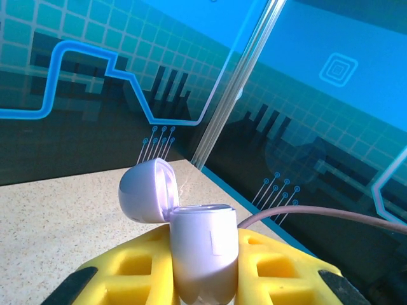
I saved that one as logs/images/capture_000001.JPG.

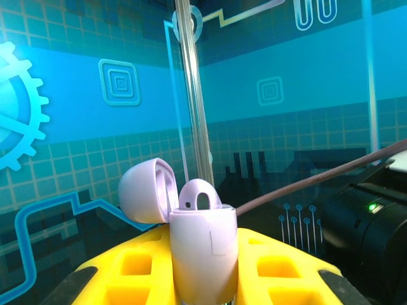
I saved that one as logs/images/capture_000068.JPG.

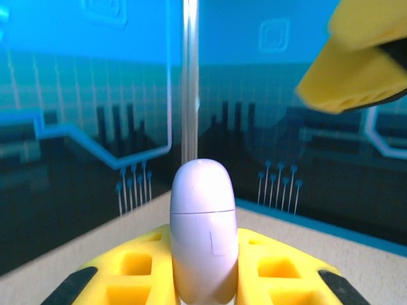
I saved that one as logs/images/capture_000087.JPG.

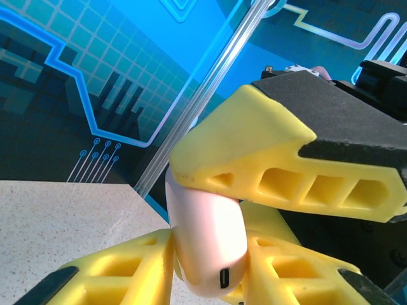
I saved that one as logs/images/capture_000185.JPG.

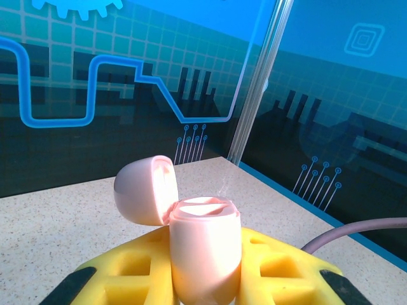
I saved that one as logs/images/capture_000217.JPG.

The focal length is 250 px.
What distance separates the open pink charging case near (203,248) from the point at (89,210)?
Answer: 20.1 inches
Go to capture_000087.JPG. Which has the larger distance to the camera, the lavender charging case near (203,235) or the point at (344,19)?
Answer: the point at (344,19)
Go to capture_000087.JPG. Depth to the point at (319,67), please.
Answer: 5.7 inches
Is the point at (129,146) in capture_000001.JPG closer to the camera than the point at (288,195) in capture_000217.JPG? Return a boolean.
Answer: true
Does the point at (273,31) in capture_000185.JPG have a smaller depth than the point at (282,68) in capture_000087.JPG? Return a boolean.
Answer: false
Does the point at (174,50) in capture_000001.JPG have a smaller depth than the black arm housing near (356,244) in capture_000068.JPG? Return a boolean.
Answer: false
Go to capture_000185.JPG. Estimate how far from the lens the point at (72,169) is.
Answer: 23.7 inches
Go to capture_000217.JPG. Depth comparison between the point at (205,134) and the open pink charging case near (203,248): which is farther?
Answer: the point at (205,134)
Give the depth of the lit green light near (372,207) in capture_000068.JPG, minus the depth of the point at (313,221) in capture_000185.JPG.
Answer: 0.9 inches
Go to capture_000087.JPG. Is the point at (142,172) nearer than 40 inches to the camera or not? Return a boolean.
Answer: true
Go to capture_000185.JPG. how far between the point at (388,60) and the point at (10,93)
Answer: 32.5 inches
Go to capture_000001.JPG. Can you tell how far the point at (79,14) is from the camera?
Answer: 16.0 inches
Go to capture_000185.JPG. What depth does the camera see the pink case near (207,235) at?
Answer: 2.7 inches
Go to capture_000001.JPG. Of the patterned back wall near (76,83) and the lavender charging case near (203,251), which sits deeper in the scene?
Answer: the patterned back wall
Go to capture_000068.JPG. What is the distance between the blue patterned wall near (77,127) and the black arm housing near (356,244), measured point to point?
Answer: 21.6 inches
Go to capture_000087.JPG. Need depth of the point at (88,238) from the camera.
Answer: 22.4 inches
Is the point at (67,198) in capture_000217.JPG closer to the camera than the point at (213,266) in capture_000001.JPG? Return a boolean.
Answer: false
